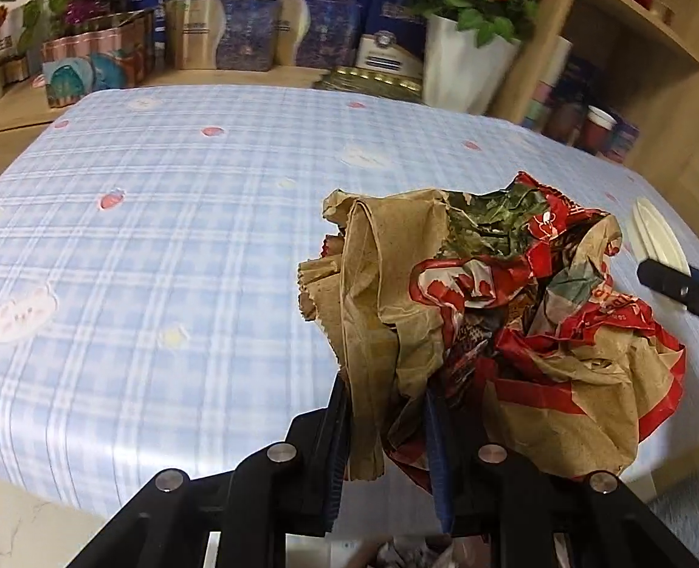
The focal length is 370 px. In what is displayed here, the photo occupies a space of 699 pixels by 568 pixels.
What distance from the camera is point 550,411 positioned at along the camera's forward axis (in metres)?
0.091

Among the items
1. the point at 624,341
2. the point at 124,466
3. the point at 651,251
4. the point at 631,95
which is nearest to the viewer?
the point at 624,341

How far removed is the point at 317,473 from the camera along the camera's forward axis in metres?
0.073

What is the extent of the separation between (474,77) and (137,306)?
0.628 meters

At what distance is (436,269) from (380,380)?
3.8cm

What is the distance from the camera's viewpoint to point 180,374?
20.6cm

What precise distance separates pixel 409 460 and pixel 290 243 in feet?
0.720

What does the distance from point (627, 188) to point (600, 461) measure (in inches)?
28.69

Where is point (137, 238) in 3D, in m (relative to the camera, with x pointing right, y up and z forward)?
(-0.177, 0.037, 0.274)

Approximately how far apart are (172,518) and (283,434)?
0.145 meters

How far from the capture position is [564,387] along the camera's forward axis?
9.2cm

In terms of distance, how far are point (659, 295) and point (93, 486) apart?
371mm

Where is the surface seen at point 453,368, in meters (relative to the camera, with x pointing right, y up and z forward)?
(0.031, -0.025, 0.107)

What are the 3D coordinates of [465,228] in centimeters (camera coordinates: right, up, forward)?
(4.1, 2.0, 12.8)

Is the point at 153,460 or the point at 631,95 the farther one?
the point at 631,95

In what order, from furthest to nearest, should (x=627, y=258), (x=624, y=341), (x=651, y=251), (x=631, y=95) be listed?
(x=631, y=95) > (x=627, y=258) > (x=651, y=251) > (x=624, y=341)

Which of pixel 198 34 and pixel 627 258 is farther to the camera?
pixel 198 34

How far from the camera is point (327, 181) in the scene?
1.202ft

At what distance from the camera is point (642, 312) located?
10.2 cm

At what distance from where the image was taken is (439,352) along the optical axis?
0.104m

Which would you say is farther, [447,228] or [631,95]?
[631,95]

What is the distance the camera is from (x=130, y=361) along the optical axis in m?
0.204

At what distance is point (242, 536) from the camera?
0.170ft
